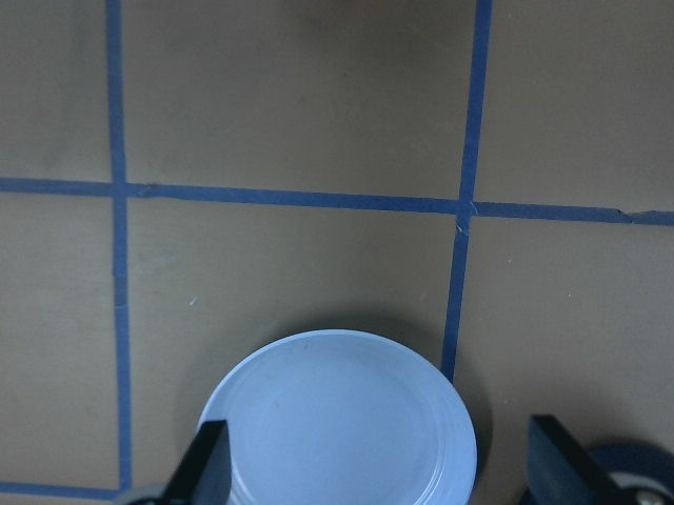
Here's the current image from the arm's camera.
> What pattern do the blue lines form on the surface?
A grid
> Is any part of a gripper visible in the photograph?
Yes, dark parts of a gripper are visible.
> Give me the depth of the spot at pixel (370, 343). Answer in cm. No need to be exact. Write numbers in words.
thirty-three centimetres
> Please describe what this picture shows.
A pale, round plate-like object rests on a brownish-grey surface marked with blue lines, with dark gripper parts visible along the bottom edge.
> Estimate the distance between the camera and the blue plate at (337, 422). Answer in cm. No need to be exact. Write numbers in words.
thirty-six centimetres
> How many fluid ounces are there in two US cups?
There are 16 US fluid ounces in two US cups.
